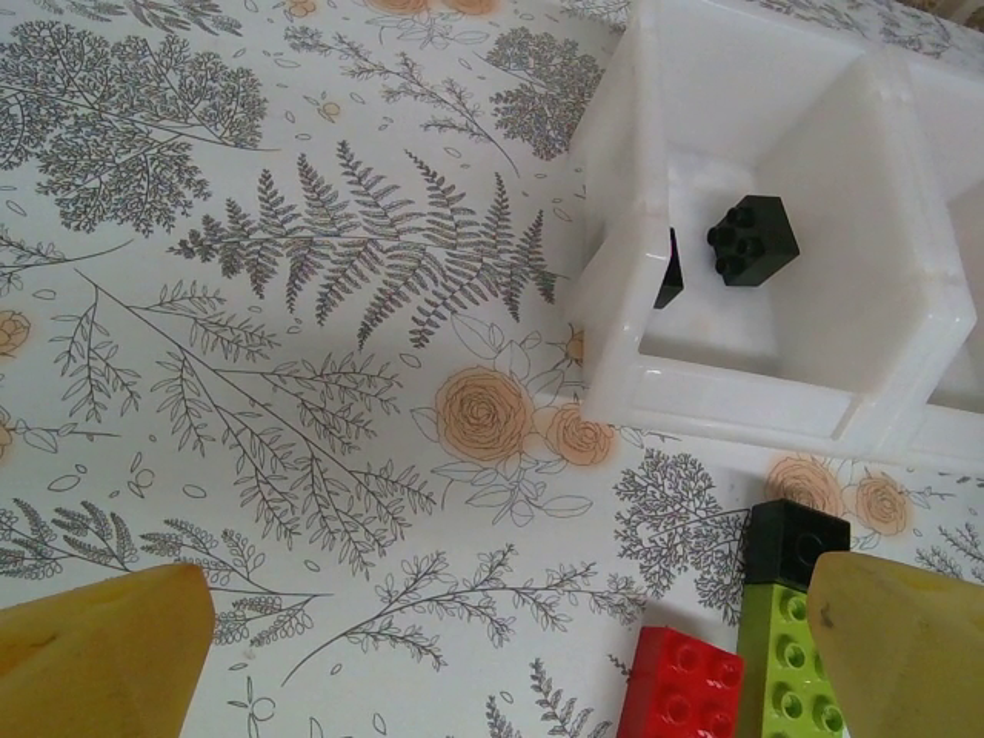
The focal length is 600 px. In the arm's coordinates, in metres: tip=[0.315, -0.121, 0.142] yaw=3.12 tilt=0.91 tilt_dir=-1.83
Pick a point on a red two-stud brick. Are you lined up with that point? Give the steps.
Red two-stud brick: at (684, 683)
Where the gripper would land if lowered straight down: (405, 619)
Error right in the image ≈ 0.092 m
Error up in the image ≈ -0.022 m
Image right, in the arm's axes = (cos(yaw), sin(yaw)) = (cos(3.12), sin(3.12)) = (-1.000, 0.022)
Image up, in the arm's axes = (-sin(yaw), cos(yaw)) = (-0.022, -1.000)
Move = error right × image right + error up × image up = 0.092 × (-1.000, 0.022) + (-0.022) × (-0.022, -1.000) = (-0.092, 0.024) m
Target = tip + move = (0.315, -0.121) + (-0.092, 0.024) = (0.223, -0.097) m
Length of the move = √((-0.092)² + 0.024²) = 0.095 m
Lined up (within 0.02 m)? 0.095 ≥ 0.02, so no
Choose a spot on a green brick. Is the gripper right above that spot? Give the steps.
Green brick: at (787, 695)
Where the gripper would land if lowered straight down: (405, 619)
Error right in the image ≈ 0.132 m
Error up in the image ≈ -0.027 m
Image right, in the arm's axes = (cos(yaw), sin(yaw)) = (cos(3.12), sin(3.12)) = (-1.000, 0.022)
Image up, in the arm's axes = (-sin(yaw), cos(yaw)) = (-0.022, -1.000)
Move = error right × image right + error up × image up = 0.132 × (-1.000, 0.022) + (-0.027) × (-0.022, -1.000) = (-0.131, 0.030) m
Target = tip + move = (0.315, -0.121) + (-0.131, 0.030) = (0.184, -0.091) m
Length of the move = √((-0.131)² + 0.030²) = 0.134 m
Lined up (within 0.02 m)? 0.134 ≥ 0.02, so no
